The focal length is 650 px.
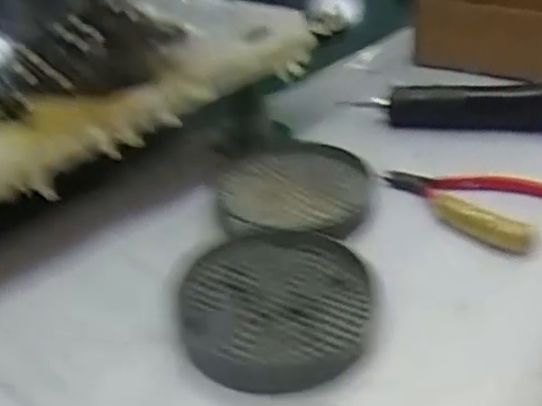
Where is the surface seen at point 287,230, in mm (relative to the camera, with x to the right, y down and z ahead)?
(10, 18, 410)

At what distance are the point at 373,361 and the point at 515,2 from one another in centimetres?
61.0

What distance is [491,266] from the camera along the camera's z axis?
39.8cm

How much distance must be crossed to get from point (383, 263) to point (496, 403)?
0.104m

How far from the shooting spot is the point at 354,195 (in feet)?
1.492

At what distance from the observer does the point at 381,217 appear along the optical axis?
437 millimetres

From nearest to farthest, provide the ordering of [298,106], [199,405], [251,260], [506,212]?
[199,405], [251,260], [506,212], [298,106]

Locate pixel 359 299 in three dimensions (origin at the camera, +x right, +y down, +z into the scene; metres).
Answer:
(0.049, 0.054, 0.363)

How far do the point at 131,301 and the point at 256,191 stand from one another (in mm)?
120

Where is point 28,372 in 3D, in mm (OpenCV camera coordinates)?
(-125, 88, 333)

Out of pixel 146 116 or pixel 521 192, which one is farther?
pixel 521 192

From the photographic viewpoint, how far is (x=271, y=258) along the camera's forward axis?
39.6 cm

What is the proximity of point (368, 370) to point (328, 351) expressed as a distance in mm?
24

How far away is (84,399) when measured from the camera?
0.322 meters

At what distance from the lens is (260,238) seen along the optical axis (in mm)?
407

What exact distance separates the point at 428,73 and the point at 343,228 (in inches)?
12.47

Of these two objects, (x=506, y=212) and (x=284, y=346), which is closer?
(x=284, y=346)

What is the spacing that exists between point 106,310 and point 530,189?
0.304 meters

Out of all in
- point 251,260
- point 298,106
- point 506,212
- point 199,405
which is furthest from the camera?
point 298,106

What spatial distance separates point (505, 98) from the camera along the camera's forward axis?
0.544 metres

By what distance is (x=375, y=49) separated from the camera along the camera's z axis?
0.768 m

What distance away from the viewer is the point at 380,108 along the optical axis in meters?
0.559
